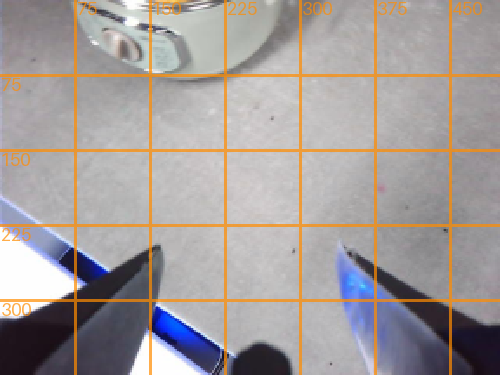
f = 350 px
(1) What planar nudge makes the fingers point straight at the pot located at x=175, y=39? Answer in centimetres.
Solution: 7.8 left / 8.1 up
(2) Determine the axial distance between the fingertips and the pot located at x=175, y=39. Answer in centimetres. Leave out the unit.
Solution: 26.3
